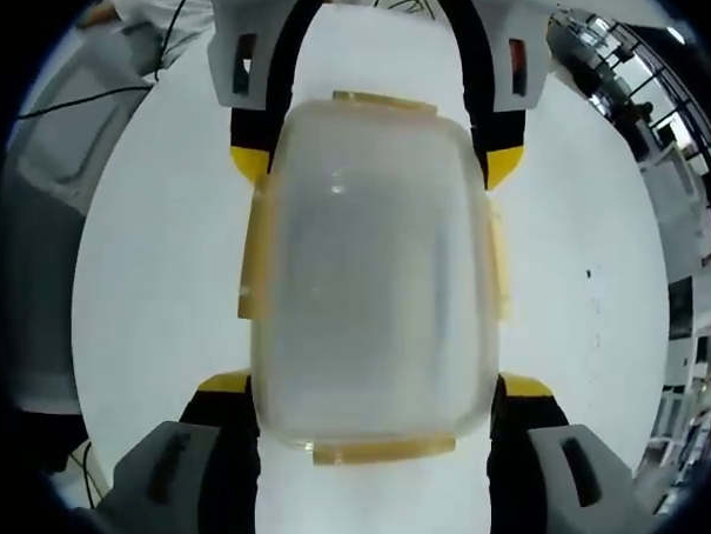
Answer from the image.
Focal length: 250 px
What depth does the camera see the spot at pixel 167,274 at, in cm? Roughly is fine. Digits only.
15
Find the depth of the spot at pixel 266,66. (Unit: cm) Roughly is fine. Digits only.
6
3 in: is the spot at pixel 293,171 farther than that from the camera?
Yes
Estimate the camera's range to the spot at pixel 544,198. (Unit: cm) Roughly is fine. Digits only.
21
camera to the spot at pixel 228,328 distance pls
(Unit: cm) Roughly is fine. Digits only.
15
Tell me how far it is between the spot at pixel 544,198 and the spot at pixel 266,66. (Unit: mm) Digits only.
278
